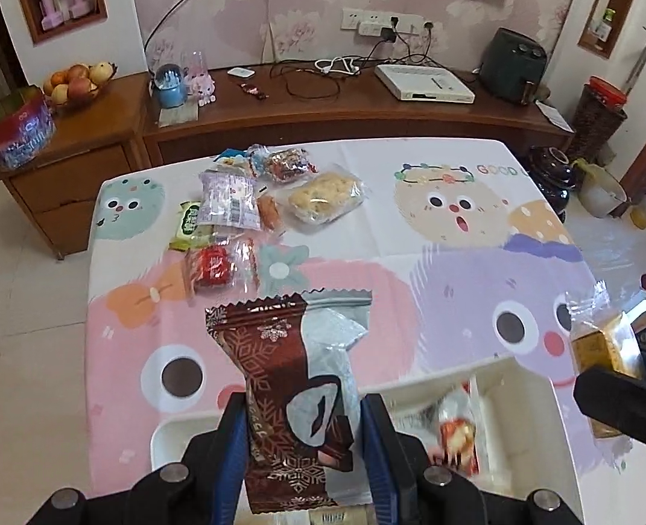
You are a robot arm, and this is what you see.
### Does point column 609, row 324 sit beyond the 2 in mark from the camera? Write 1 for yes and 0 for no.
1

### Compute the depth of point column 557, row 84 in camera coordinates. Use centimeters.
142.9 cm

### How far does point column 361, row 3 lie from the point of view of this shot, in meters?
1.159 m

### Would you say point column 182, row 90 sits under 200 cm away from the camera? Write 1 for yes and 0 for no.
1

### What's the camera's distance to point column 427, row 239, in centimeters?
44.0 cm

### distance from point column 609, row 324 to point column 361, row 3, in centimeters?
146.4 cm

